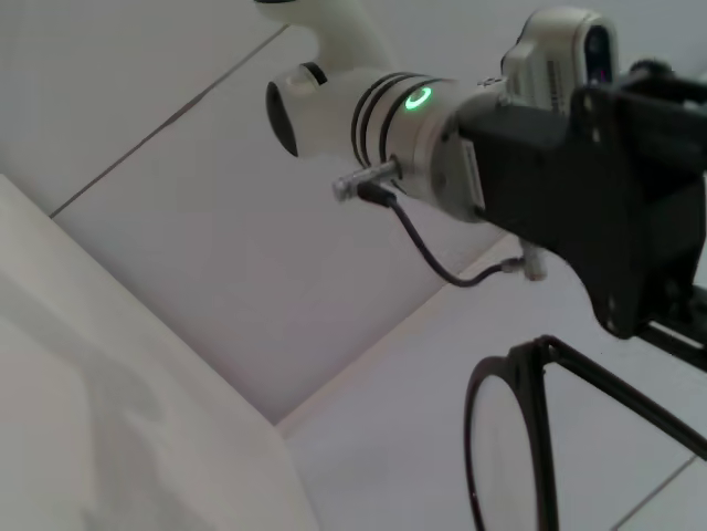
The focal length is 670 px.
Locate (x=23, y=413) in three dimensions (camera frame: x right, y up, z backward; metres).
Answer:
(-0.176, -0.076, -0.352)

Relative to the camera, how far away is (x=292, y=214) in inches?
26.58

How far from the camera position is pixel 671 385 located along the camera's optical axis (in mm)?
581

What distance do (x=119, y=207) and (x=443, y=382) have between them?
36.6 centimetres

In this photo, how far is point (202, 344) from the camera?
2.293 feet

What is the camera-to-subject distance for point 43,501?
310mm

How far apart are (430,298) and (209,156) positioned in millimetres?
319

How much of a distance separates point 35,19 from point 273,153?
22.1cm

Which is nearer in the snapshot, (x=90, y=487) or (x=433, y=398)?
(x=90, y=487)

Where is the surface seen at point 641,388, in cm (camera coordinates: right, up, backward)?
(24.6, -10.7, -59.1)

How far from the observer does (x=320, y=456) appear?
72.3 cm

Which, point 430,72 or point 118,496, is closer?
point 118,496

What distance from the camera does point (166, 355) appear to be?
0.605 m

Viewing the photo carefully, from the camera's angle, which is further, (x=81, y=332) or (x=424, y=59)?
(x=424, y=59)

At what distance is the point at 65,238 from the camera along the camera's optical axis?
1.963ft

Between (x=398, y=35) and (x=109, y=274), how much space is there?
35.4 cm

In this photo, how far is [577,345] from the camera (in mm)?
660
